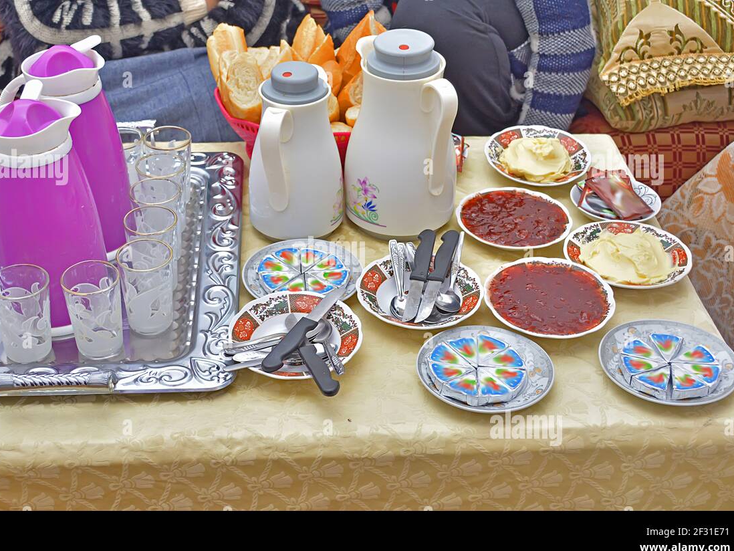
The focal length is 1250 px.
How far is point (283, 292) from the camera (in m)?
1.444
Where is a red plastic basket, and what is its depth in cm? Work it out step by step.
Pixel: (254, 127)
Edges: (218, 106), (346, 151)
Size in pixels = √((346 − 218)² + (151 − 106)²) = 136 px
True size ≈ 17.7 cm
Depth = focal length × true size ÷ size in pixels = 1250 × 17.7 ÷ 136 = 162.7 cm
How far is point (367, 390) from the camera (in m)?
1.341
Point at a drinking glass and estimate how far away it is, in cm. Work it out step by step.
Pixel: (23, 311)
Edges: (16, 264), (30, 362)
Size in pixels = √((30 − 16)² + (362 − 264)²) = 99 px
True size ≈ 10.5 cm
Depth = focal length × true size ÷ size in pixels = 1250 × 10.5 ÷ 99 = 132.6 cm
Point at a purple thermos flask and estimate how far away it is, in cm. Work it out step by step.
Pixel: (32, 194)
Edges: (25, 86), (58, 335)
Size in pixels = √((58 − 25)² + (335 − 86)²) = 251 px
True size ≈ 26.8 cm
Depth = focal length × true size ÷ size in pixels = 1250 × 26.8 ÷ 251 = 133.5 cm
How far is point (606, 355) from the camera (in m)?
1.366
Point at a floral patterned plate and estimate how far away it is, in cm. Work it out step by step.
Pixel: (276, 319)
Edges: (232, 319), (361, 333)
Size in pixels = √((361 − 232)² + (333 − 319)²) = 130 px
True size ≈ 14.7 cm
Depth = focal length × true size ÷ size in pixels = 1250 × 14.7 ÷ 130 = 141.3 cm
